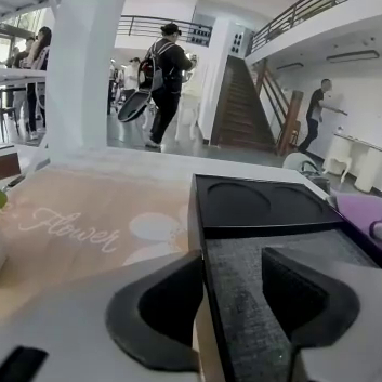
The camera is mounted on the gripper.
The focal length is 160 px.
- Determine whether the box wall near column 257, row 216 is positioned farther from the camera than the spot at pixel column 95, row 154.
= no
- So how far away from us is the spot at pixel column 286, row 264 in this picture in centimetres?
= 7.8
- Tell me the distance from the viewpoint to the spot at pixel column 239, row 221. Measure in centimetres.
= 15.0
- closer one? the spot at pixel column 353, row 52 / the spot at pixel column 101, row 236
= spot at pixel column 101, row 236
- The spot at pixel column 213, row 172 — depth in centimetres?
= 45.1
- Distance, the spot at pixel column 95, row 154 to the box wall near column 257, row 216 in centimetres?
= 48.3
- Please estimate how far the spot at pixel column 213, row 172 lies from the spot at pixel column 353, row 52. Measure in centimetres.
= 393.5
